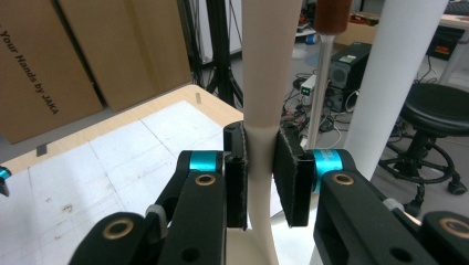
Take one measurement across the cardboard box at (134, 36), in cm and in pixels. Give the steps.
Real size: about 73.7 cm
Opposite edges: (86, 56), (179, 18)
Apparent size = sqrt((179 - 86)^2 + (56 - 18)^2) = 100 px
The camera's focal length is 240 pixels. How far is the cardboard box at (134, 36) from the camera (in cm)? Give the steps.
Depth = focal length * real size / apparent size = 240 * 73.7 / 100 = 176.9 cm
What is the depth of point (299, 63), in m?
2.379
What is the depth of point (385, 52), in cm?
9.4
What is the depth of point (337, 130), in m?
1.553
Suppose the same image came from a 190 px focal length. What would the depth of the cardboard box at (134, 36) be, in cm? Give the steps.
Depth = focal length * real size / apparent size = 190 * 73.7 / 100 = 140.0 cm
